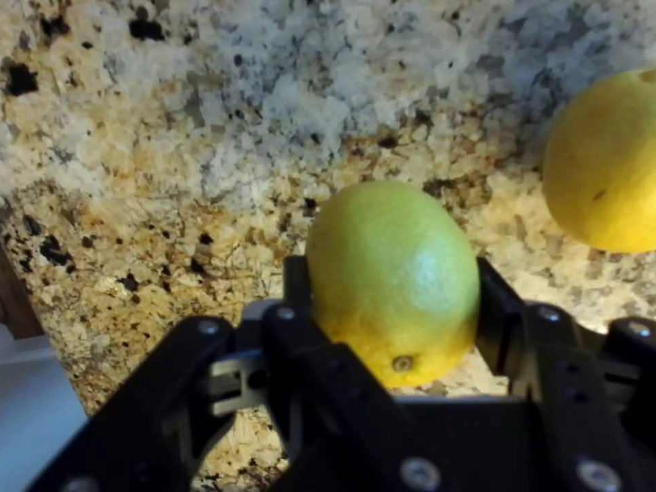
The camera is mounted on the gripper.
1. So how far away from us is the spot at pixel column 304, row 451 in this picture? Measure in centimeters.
I'd estimate 8.5 centimeters.
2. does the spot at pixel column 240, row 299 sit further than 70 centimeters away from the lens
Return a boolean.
False
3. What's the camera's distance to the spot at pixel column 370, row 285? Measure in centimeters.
13.8 centimeters.
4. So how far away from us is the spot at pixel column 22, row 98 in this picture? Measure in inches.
I'd say 9.8 inches.
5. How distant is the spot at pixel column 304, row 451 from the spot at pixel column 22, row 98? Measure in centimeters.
About 25.1 centimeters.
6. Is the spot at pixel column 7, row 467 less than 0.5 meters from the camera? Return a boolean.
False
